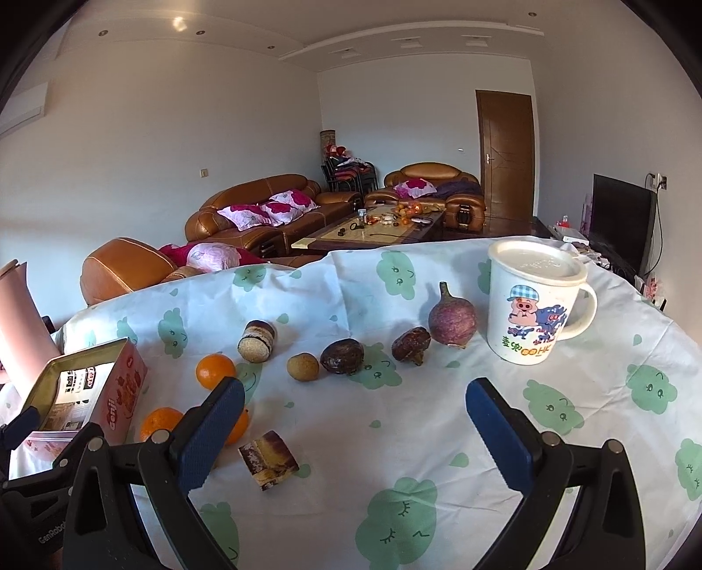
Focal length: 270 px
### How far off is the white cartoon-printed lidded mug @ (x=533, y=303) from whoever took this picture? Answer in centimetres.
Somewhere near 18.0 centimetres.

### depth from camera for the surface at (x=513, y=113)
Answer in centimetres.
274.0 centimetres.

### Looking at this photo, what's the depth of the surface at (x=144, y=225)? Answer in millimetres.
1818 millimetres, roughly.

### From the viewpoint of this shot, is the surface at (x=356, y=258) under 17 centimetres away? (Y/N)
N

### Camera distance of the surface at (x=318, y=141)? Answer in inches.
153.1 inches from the camera.

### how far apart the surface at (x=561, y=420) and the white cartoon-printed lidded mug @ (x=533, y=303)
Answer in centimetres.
My estimate is 10.0 centimetres.

